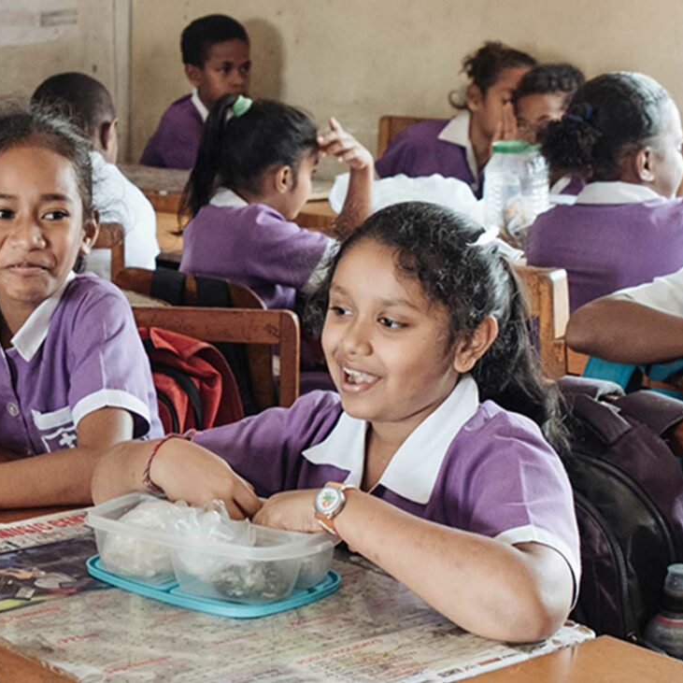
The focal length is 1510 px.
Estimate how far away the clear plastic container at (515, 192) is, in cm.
383.8
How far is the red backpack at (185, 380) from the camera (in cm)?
225.8
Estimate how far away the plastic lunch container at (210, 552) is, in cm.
131.5
